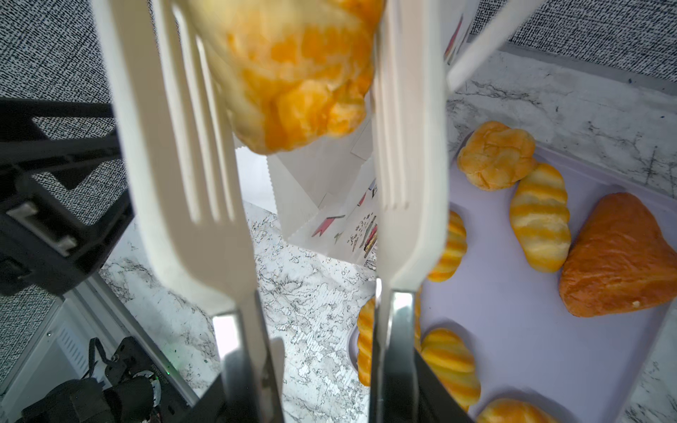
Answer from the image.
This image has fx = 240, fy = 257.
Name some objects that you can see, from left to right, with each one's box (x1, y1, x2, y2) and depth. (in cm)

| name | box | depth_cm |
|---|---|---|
| light purple tray | [347, 325, 359, 372] | 33.8 |
| yellow striped bread roll | [357, 286, 422, 386] | 30.0 |
| yellow striped bread roll | [421, 328, 481, 412] | 27.5 |
| light purple tray | [421, 147, 677, 423] | 28.7 |
| yellow striped bread roll | [427, 210, 467, 282] | 30.0 |
| yellow striped bread roll | [457, 121, 537, 191] | 30.5 |
| yellow striped bread roll | [510, 163, 571, 272] | 28.5 |

